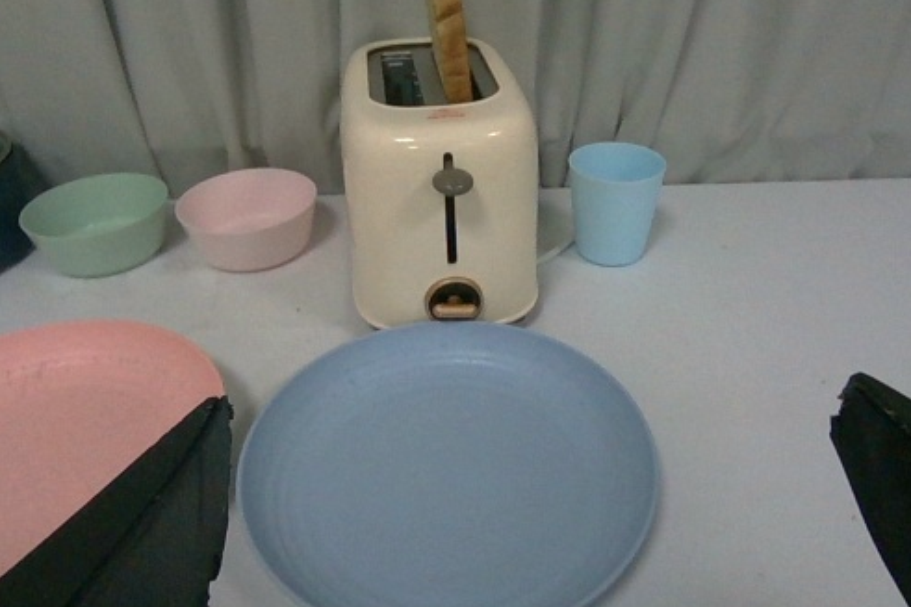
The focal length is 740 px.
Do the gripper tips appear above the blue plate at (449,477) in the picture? Yes
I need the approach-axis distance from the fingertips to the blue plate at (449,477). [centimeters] 21.5 cm
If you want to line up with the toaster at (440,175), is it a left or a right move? Left
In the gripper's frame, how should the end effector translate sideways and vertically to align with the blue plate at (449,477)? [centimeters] Left 0.6 cm / down 25.6 cm
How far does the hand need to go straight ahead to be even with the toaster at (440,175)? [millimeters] 324 mm
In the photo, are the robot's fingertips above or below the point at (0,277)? Below
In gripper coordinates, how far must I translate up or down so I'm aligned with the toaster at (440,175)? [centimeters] Down 12.0 cm
